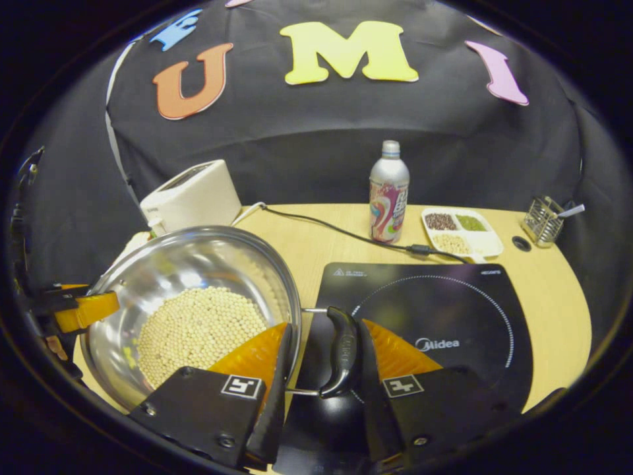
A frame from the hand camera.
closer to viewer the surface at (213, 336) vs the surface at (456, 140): the surface at (213, 336)
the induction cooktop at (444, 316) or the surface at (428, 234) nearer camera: the induction cooktop at (444, 316)
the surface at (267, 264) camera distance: 191 mm
